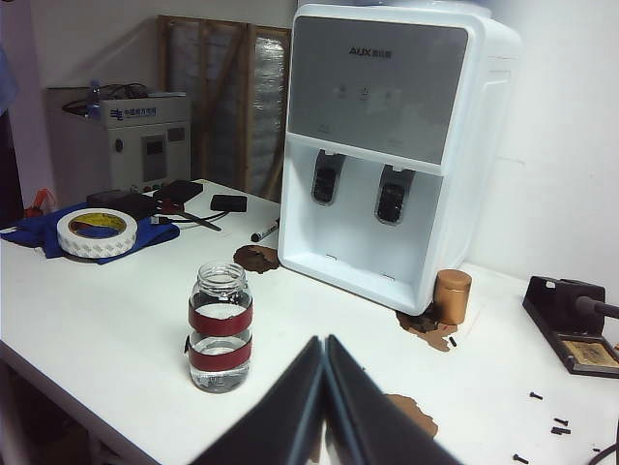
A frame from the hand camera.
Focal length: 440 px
Which is nearer to us in this shot, pixel (554,151) or pixel (195,94)? Checking pixel (554,151) against pixel (195,94), the one with less depth is pixel (554,151).
Pixel (574,294) is how far from pixel (215,297)? The estimated distance from pixel (574,294) to pixel (215,297) is 18.3 inches.
What depth does the camera see pixel (376,258) at? The range from the camera to pixel (376,258) is 26.1 inches.
